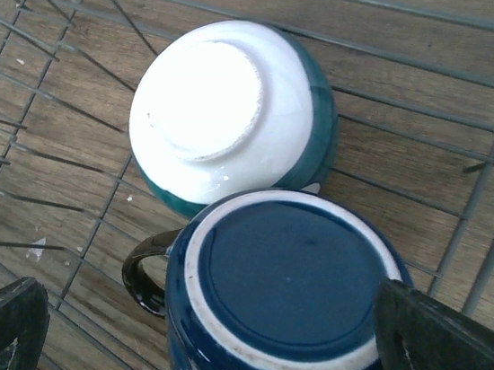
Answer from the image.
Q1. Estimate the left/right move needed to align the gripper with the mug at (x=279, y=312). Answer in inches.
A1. 0.9in right, approximately.

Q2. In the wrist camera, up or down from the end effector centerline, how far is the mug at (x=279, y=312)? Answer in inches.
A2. Moving 0.6in down aligns it.

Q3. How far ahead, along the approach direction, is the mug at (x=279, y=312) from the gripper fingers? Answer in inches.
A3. The mug at (x=279, y=312) is 0.4in ahead.

